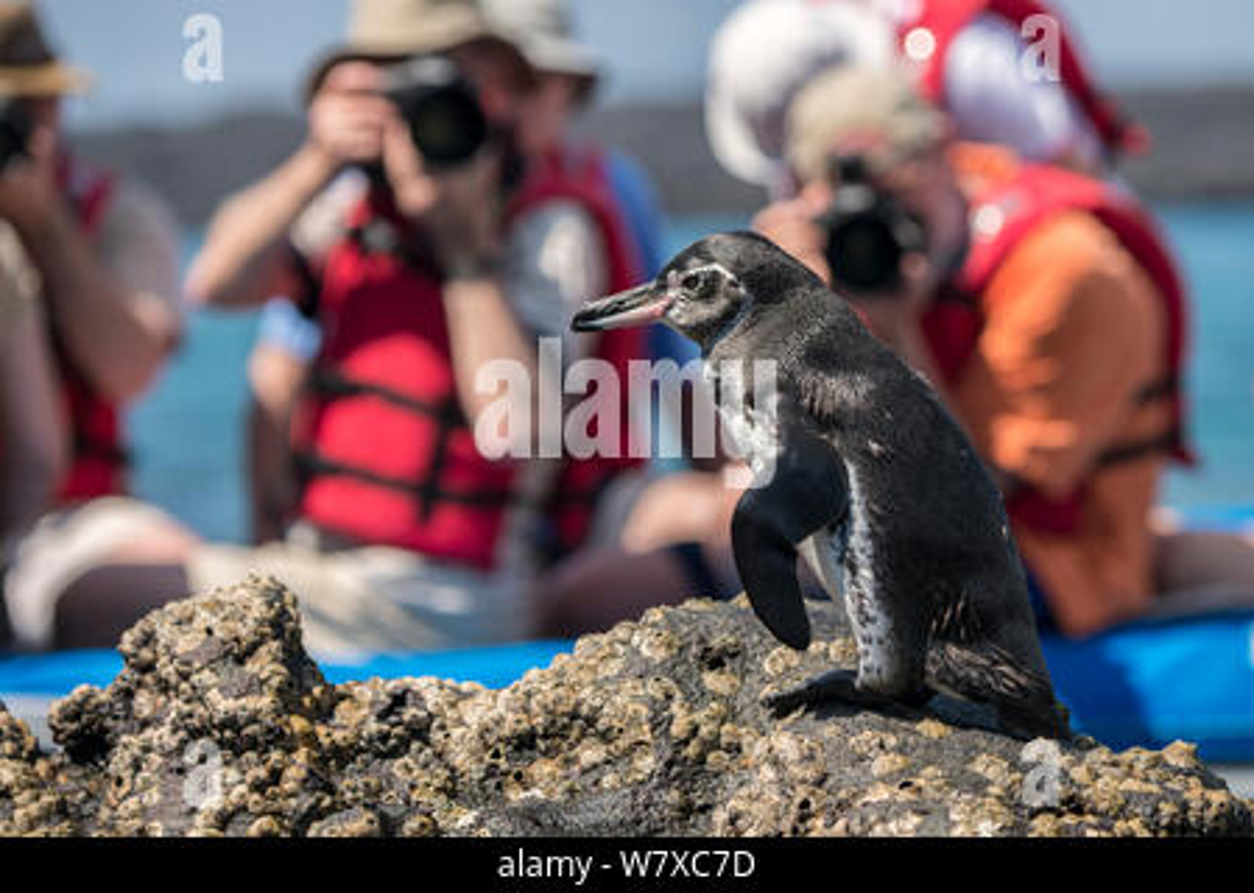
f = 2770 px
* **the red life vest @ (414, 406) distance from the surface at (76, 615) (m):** 0.50
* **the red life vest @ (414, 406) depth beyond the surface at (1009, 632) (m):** 1.53
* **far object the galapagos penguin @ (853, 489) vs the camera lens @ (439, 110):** camera lens
